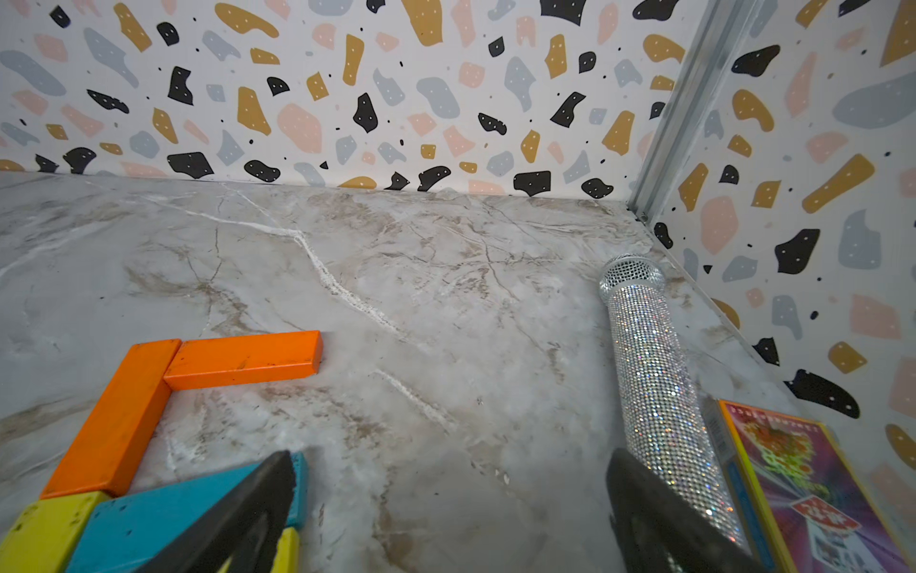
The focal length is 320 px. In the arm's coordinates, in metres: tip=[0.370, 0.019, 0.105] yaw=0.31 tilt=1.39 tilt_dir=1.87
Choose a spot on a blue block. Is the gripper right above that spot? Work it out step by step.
Blue block: at (135, 524)
Going straight down, the gripper lands at: (441, 567)
Offset right in the picture ≈ -0.138 m
Offset up in the picture ≈ 0.008 m
Picture right, in the arm's axes = (cos(yaw), sin(yaw)) = (cos(0.31), sin(0.31)) = (0.952, 0.305)
Picture up, in the arm's axes = (-sin(yaw), cos(yaw)) = (-0.305, 0.952)
Move = offset right × picture right + offset up × picture up = -0.138 × (0.952, 0.305) + 0.008 × (-0.305, 0.952) = (-0.134, -0.034) m
New position = tip + move = (0.370, 0.019) + (-0.134, -0.034) = (0.236, -0.015) m
Distance to move = √((-0.134)² + (-0.034)²) = 0.138 m
Lined up (within 0.02 m)? 0.138 ≥ 0.02, so no
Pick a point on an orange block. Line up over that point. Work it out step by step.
Orange block: at (100, 462)
Going straight down, the gripper lands at: (441, 567)
Offset right in the picture ≈ -0.172 m
Offset up in the picture ≈ 0.031 m
Picture right, in the arm's axes = (cos(yaw), sin(yaw)) = (cos(0.31), sin(0.31)) = (0.952, 0.305)
Picture up, in the arm's axes = (-sin(yaw), cos(yaw)) = (-0.305, 0.952)
Move = offset right × picture right + offset up × picture up = -0.172 × (0.952, 0.305) + 0.031 × (-0.305, 0.952) = (-0.173, -0.023) m
New position = tip + move = (0.370, 0.019) + (-0.173, -0.023) = (0.197, -0.004) m
Distance to move = √((-0.173)² + (-0.023)²) = 0.175 m
Lined up to begin with (within 0.02 m)? 0.175 ≥ 0.02, so no
